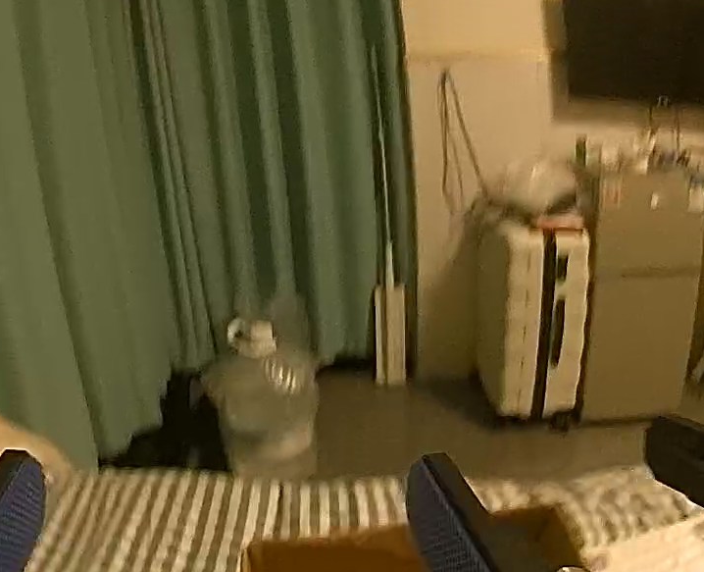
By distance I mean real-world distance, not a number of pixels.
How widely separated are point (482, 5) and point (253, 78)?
0.866 metres

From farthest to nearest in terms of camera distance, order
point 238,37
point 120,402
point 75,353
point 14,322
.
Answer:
1. point 238,37
2. point 120,402
3. point 75,353
4. point 14,322

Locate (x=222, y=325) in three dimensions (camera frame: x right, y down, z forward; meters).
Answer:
(-0.504, 0.153, 2.311)

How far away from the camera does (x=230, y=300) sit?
7.534ft

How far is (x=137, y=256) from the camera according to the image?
6.356 feet

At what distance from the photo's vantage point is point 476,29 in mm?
1954

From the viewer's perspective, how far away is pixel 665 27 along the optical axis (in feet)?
5.889

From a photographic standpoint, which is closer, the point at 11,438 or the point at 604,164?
the point at 11,438

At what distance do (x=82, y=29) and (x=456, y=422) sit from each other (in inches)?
68.31

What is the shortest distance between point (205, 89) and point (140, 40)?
0.302 meters

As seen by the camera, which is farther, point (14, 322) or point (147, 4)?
point (147, 4)

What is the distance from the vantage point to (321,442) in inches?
77.01

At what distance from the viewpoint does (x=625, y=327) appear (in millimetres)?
1777

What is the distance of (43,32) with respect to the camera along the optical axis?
4.299 feet

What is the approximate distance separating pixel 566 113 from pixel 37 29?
5.556ft

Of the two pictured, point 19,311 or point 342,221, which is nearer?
point 19,311

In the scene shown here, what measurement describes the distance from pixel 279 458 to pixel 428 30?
58.53 inches

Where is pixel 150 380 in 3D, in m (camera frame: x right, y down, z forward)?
(-0.690, 0.327, 1.986)

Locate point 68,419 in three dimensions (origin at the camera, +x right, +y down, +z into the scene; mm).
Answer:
(-724, 349, 1410)

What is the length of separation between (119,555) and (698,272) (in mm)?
1864

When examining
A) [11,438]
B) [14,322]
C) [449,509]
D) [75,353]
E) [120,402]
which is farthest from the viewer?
[120,402]

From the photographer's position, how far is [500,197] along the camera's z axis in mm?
2033

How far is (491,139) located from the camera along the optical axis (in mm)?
2040
